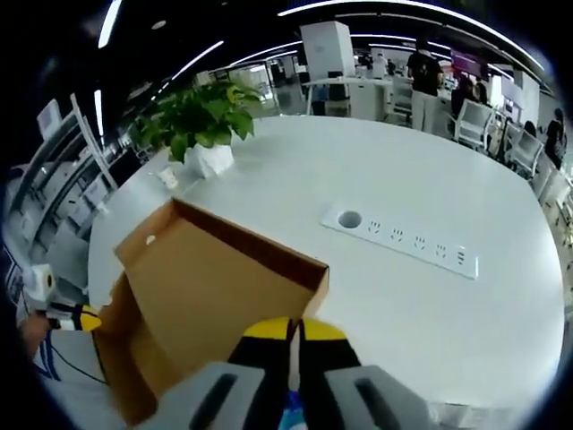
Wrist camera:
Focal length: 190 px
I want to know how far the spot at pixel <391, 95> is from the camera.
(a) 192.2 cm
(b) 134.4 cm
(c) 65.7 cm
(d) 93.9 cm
(a) 192.2 cm
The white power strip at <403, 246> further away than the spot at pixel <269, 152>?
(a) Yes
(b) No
(b) No
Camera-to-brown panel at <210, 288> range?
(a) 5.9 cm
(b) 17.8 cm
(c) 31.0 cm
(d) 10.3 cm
(b) 17.8 cm
